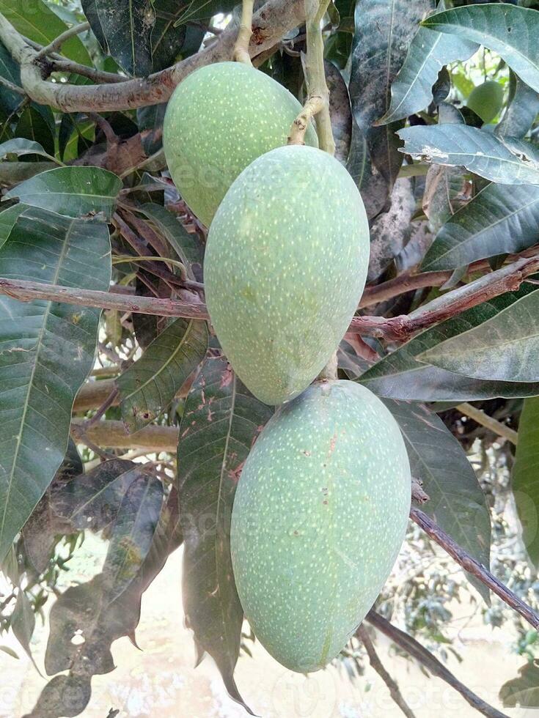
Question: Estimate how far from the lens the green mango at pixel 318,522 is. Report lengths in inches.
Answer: Depth: 13.6 inches.

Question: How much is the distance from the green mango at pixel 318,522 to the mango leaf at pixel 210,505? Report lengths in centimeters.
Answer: It comes to 15.4 centimeters.

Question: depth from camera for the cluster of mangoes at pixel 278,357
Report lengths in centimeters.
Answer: 33.8 centimeters from the camera.

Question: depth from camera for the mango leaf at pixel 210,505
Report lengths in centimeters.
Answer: Approximately 49.1 centimeters.

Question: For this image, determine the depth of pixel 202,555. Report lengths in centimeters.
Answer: It's 49.5 centimeters away.

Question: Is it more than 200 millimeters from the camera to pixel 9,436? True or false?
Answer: true

